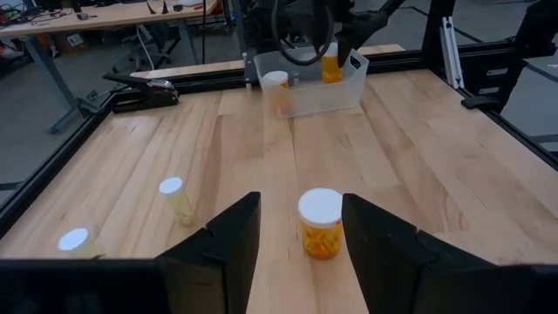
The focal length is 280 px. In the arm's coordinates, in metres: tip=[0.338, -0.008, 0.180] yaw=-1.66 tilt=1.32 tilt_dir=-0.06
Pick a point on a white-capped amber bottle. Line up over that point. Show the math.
White-capped amber bottle: pixel (320, 221)
Spot straight below the gripper: below the picture
Gap right in the picture ≈ 0.013 m
Gap up in the picture ≈ 0.099 m
Picture right, in the arm's axes = (cos(yaw), sin(yaw)) = (cos(-1.66), sin(-1.66)) = (-0.089, -0.996)
Picture up, in the arm's axes = (-sin(yaw), cos(yaw)) = (0.996, -0.089)
Move = gap right · picture right + gap up · picture up = 0.013 · (-0.089, -0.996) + 0.099 · (0.996, -0.089) = (0.097, -0.022) m
Target = tip + move = (0.338, -0.008) + (0.097, -0.022) = (0.435, -0.030) m
Distance to move = √(0.097² + (-0.022)²) = 0.099 m
Lined up before the move (within 0.02 m)? 0.099 ≥ 0.02, so no
